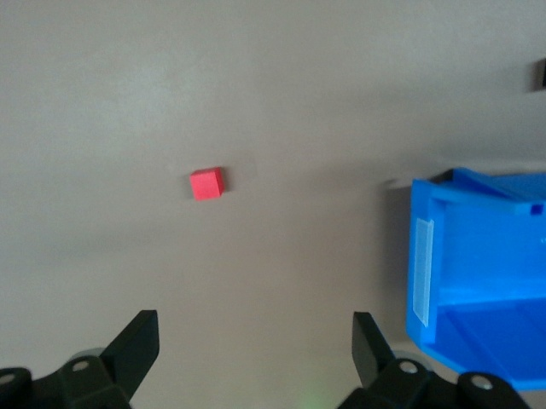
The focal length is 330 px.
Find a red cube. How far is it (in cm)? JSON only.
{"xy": [207, 183], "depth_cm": 44.1}
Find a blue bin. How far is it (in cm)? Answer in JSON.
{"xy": [476, 314], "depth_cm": 51.2}
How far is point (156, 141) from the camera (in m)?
0.455
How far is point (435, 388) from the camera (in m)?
0.100
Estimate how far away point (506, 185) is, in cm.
38.7
